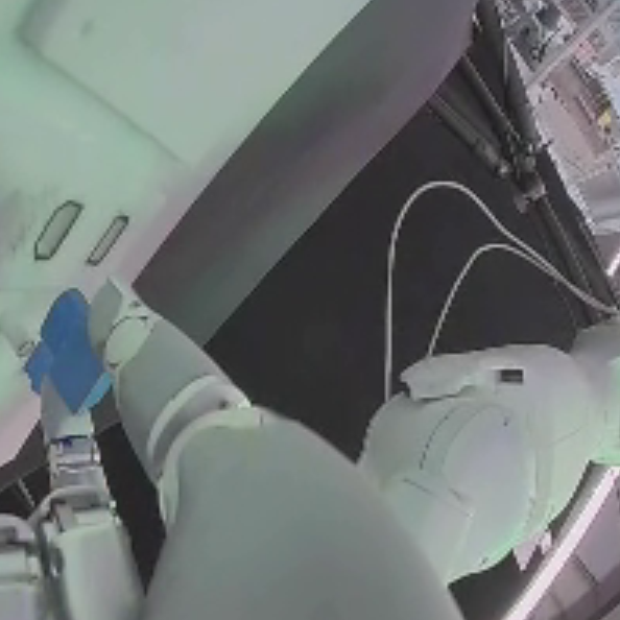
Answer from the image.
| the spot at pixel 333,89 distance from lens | 29.1 centimeters |
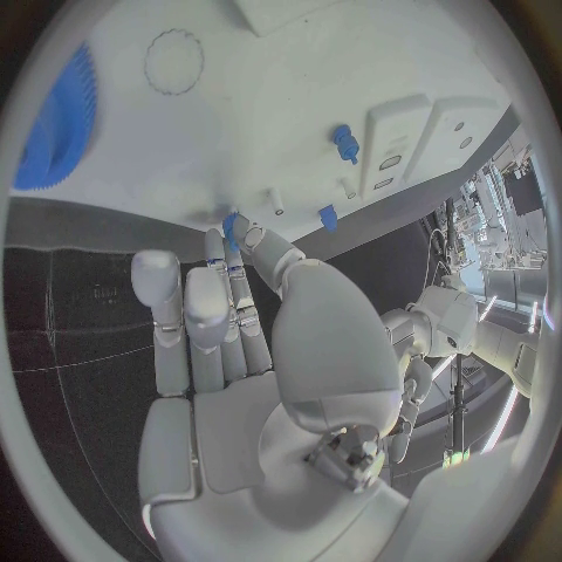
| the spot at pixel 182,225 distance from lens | 12.9 centimeters |
